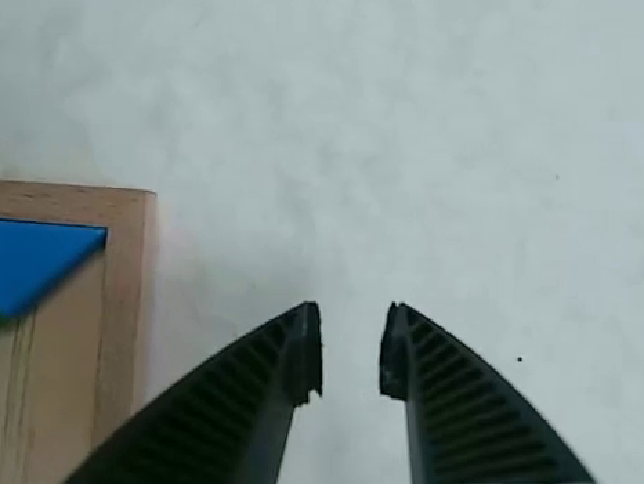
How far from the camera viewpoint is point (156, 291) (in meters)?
0.165

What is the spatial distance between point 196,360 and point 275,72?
0.078 meters

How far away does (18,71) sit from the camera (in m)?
0.169

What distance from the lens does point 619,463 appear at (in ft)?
0.511

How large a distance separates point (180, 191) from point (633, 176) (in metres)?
0.118

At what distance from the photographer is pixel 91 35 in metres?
0.168

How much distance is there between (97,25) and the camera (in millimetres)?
168

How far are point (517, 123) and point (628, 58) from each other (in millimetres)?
33

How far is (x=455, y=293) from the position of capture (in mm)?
160

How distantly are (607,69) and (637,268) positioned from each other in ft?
0.171

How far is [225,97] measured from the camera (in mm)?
166

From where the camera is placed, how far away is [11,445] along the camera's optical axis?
0.164 m

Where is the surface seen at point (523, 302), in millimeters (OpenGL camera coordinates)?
(52, -16, -159)

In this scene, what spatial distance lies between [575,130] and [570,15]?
0.100 ft

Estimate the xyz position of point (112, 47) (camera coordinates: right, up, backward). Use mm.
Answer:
(-55, 52, -168)

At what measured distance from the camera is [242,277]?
0.164 m

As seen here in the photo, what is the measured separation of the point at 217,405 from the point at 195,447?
1.0 cm

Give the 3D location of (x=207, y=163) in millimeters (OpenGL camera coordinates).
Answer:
(-30, 21, -165)
